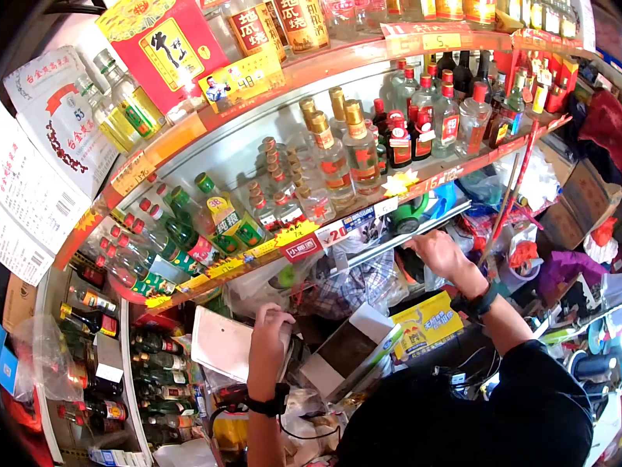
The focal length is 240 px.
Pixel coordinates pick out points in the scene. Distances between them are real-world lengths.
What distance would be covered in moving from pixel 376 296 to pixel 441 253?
0.656 metres

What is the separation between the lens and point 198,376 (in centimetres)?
89.4

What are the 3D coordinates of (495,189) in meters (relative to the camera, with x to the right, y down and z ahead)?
(0.797, -0.203, 0.803)

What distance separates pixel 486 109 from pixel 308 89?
50.2 centimetres

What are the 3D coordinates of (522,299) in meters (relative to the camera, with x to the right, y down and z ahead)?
(1.344, 0.418, 1.038)

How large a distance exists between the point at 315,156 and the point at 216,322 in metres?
0.666

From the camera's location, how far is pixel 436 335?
1.137 m

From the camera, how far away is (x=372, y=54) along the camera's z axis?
0.270m

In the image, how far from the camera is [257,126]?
65.8 centimetres

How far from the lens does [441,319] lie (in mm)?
1178

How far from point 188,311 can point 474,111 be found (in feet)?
4.922

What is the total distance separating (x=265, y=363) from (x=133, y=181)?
393mm

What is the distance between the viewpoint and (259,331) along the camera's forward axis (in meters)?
0.415

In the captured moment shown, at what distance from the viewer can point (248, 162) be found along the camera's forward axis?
0.755m

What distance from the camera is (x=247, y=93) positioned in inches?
10.94

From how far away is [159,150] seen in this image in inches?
11.49

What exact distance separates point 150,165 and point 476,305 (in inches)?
24.03

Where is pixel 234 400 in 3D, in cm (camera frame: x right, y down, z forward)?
(-34.2, 69.9, 79.6)

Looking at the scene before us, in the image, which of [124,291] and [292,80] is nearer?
[292,80]
